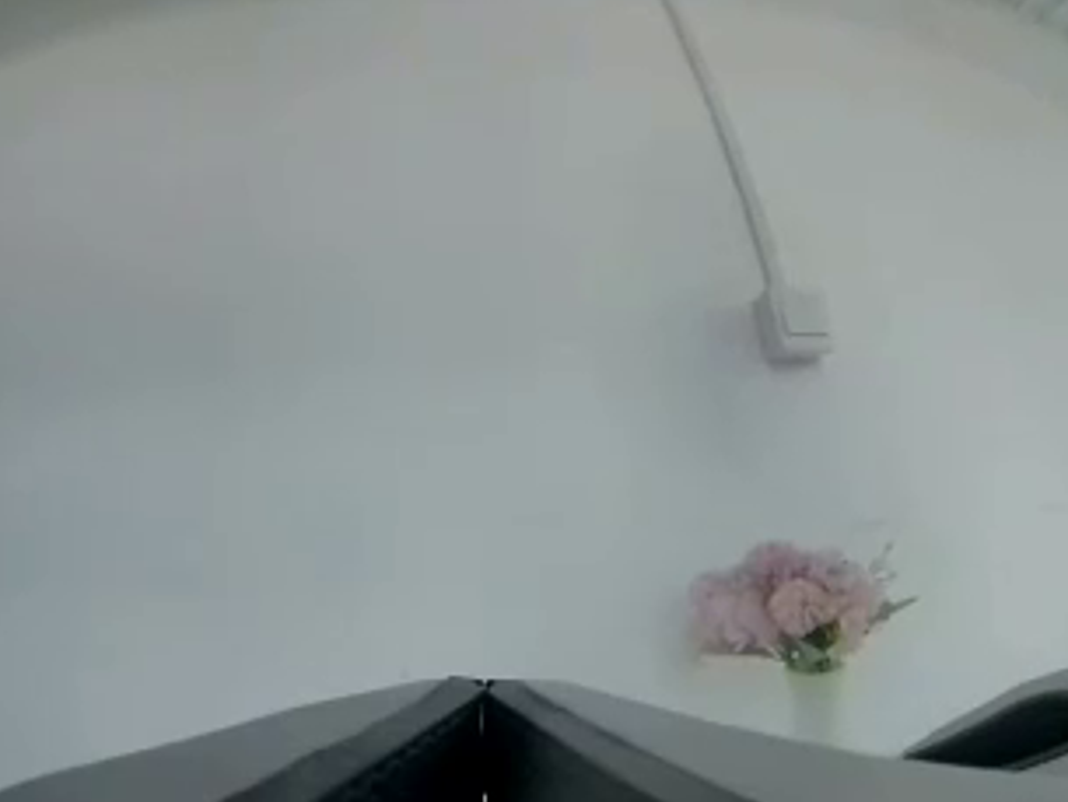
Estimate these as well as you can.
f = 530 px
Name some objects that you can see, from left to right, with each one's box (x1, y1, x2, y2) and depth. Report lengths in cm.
pink flower bouquet: [690, 543, 910, 672], 36.8 cm
white wall outlet box: [753, 287, 833, 364], 61.5 cm

